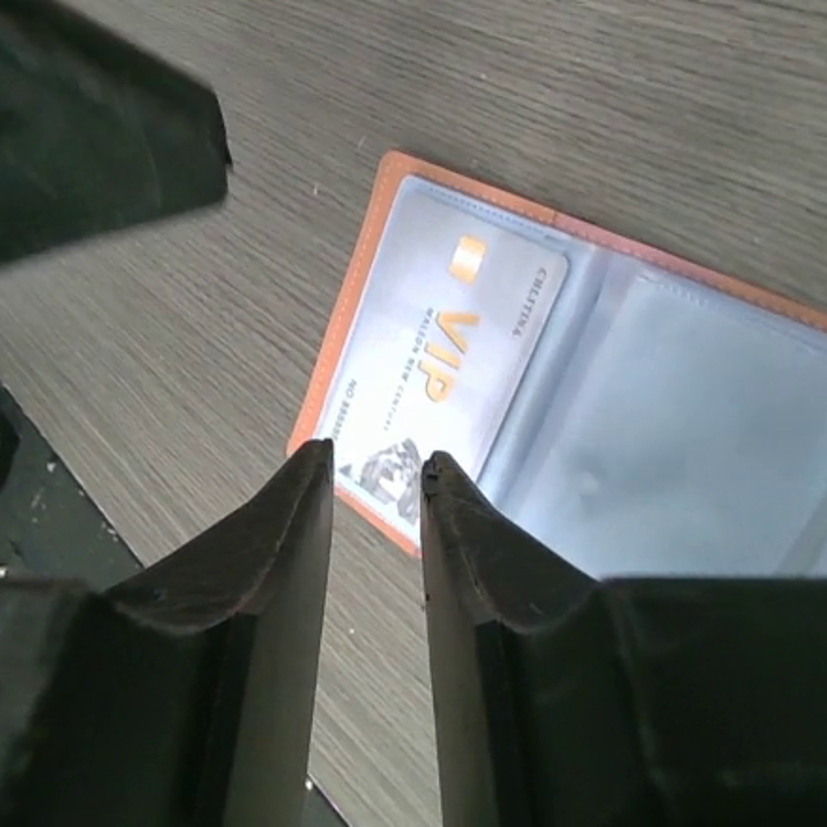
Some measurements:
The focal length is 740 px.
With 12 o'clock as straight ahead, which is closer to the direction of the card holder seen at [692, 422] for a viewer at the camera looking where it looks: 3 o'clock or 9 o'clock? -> 3 o'clock
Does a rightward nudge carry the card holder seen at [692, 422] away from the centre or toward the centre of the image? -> Away from the centre
